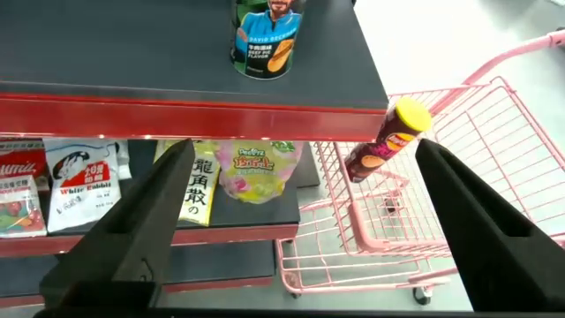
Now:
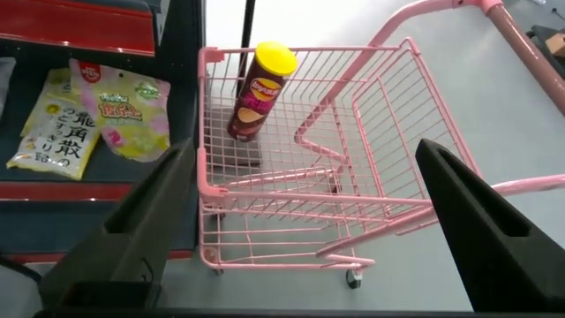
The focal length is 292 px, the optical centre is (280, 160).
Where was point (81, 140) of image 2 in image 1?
[204, 187]
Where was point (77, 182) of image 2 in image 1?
[205, 227]
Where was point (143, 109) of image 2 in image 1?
[277, 160]
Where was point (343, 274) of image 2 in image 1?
[411, 291]
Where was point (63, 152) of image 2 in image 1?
[191, 200]
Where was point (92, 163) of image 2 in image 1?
[214, 209]
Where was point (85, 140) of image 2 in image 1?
[207, 187]
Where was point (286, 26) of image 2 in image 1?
hidden
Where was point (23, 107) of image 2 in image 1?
[145, 157]
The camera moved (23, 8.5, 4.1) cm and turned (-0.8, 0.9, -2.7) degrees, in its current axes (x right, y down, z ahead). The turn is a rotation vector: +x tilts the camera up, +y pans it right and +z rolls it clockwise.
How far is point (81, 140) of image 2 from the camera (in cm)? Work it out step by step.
In image 1: (204, 187)
Lens distortion: small
With the camera's turn undone = (204, 187) rotated by (0.8, -0.9, 2.7) degrees = (198, 179)
Parallax in x = 198 - 81 = 117 px
Pixels from centre = 198 - 280 = -82 px
Depth = (focal length * move right - pixels from centre * move ahead) / parallax = (292 * 23 - (-82) * 4.1) / 117 = (6716 - (-336.2)) / 117 = 7052.2 / 117 = 60.3 cm
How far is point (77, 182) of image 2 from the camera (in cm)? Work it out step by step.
In image 1: (205, 227)
Lens distortion: small
With the camera's turn undone = (205, 227) rotated by (0.8, -0.9, 2.7) degrees = (197, 219)
Parallax in x = 197 - 77 = 120 px
Pixels from centre = 197 - 280 = -83 px
Depth = (focal length * move right - pixels from centre * move ahead) / parallax = (292 * 23 - (-83) * 4.1) / 120 = (6716 - (-340.3)) / 120 = 7056.3 / 120 = 58.8 cm
